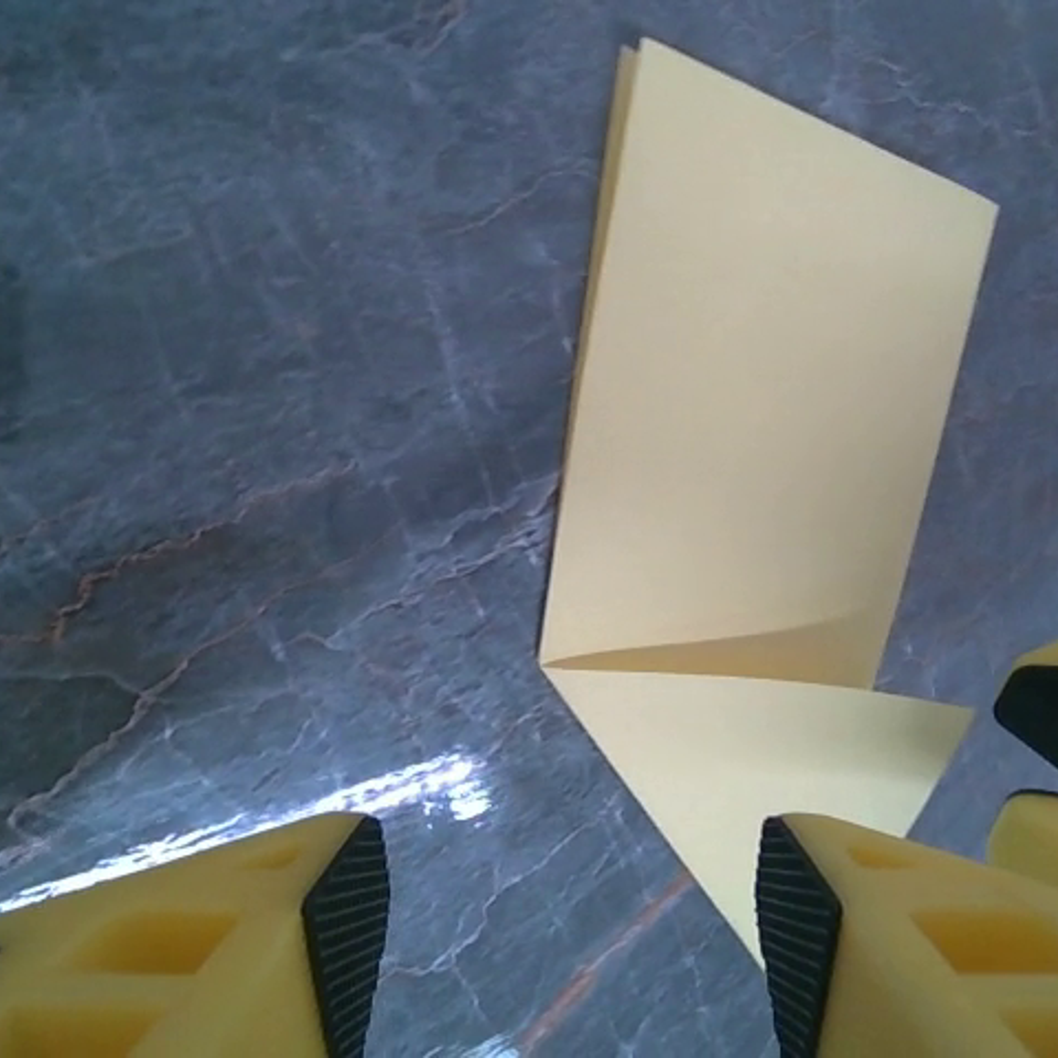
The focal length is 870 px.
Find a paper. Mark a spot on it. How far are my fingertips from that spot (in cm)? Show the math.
Where the fingertips would meet: pixel (571, 852), depth: about 9.4 cm
Paper: pixel (783, 270), depth: about 16.4 cm
Forward = object depth - fingertip depth = 16.4 - 9.4 = 7.0 cm
Right of the fingertips: about 4.1 cm
Down from the fingertips: about -8.4 cm
Straight-line distance = sqrt(forward^2 + right^2 + down^2) = sqrt(7.0^2 + 4.1^2 + (-8.4)^2) = 11.7 cm
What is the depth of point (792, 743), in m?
0.186
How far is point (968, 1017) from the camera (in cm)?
5.5
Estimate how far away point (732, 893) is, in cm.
18.4
